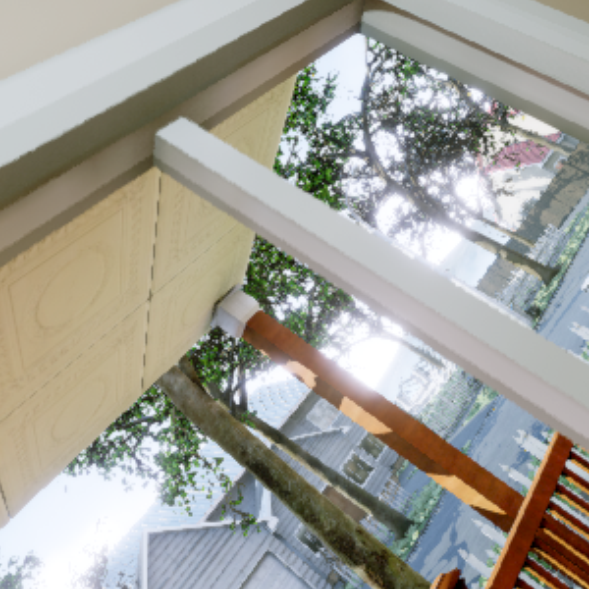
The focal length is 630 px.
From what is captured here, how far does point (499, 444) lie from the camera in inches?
643

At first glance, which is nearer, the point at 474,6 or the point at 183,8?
the point at 183,8

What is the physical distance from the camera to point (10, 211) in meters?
0.59

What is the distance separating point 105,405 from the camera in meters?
3.43

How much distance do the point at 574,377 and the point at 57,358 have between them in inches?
94.2

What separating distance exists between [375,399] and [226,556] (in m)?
20.7

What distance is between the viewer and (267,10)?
867 millimetres

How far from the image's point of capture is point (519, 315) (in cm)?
2504

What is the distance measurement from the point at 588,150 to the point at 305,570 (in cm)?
3433

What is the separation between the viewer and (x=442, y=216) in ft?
95.4

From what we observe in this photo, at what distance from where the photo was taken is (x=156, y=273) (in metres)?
3.00

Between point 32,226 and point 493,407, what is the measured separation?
22.1 metres

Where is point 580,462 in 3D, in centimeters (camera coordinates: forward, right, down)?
(297, 121, 71)

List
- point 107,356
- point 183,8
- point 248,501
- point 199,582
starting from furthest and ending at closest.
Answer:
point 248,501 > point 199,582 > point 107,356 > point 183,8

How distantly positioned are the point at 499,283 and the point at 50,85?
184ft

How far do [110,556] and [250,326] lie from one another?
33440 millimetres

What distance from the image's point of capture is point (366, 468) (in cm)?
3163

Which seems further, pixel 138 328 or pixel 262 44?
pixel 138 328

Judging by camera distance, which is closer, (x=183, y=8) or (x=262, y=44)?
(x=183, y=8)

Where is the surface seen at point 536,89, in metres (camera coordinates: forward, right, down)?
(1.00, 0.36, -0.32)

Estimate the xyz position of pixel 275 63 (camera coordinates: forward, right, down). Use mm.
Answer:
(898, -31, -337)

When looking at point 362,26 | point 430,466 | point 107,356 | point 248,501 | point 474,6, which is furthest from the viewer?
point 248,501

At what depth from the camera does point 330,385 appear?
3.92 m
